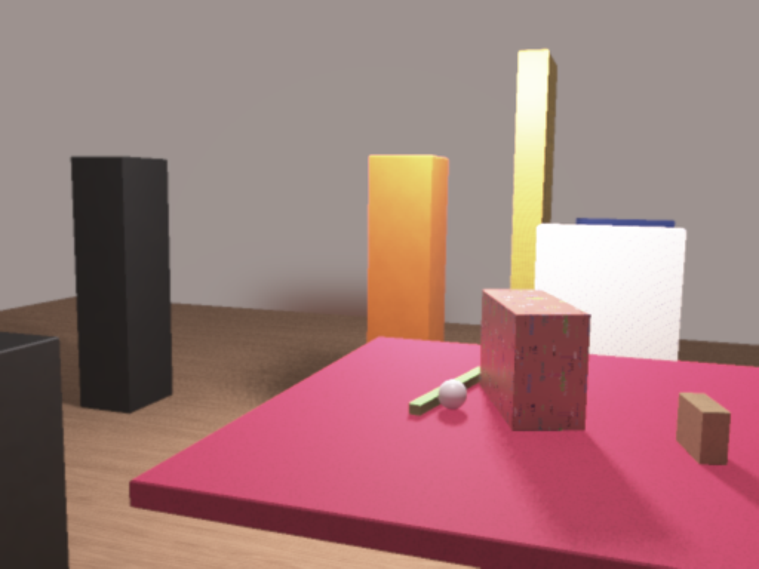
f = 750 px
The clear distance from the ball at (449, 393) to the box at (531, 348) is 4.1 centimetres.
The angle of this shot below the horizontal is 7 deg.
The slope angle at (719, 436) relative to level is 90 deg.
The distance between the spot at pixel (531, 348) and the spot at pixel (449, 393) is 14.0 centimetres.
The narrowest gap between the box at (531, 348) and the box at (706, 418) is 10.6 centimetres.
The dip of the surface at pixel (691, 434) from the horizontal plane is 90 deg.
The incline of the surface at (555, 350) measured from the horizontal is 90 deg.
